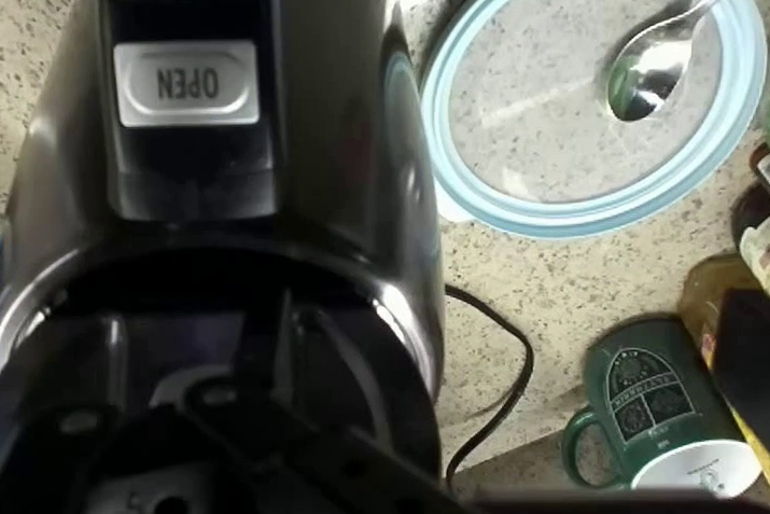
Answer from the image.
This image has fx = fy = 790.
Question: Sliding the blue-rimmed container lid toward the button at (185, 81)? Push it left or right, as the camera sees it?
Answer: left

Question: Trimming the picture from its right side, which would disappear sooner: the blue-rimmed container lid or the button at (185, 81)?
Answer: the blue-rimmed container lid

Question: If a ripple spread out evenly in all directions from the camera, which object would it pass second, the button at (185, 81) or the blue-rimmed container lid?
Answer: the blue-rimmed container lid

